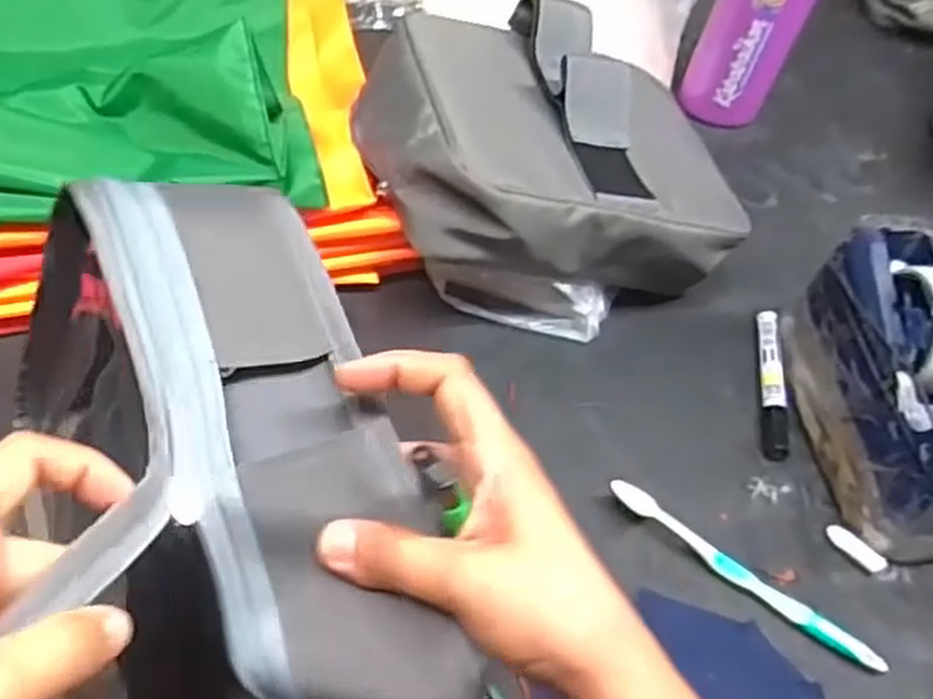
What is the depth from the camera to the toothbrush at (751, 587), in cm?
51.4
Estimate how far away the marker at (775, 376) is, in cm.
61.2
